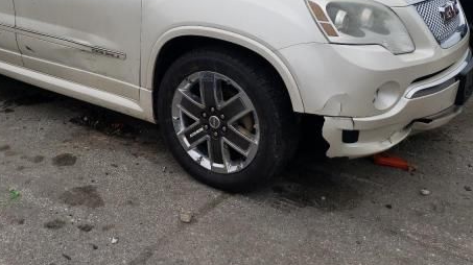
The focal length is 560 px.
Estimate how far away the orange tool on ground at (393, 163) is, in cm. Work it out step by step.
Edge pixels: (372, 159), (413, 167)
Actual span ≈ 25.2 cm
Span in the image = √((413 - 372)² + (167 - 159)²) = 42 px
Depth = focal length · actual span / span in the image = 560 · 25.2 / 42 = 336.0 cm
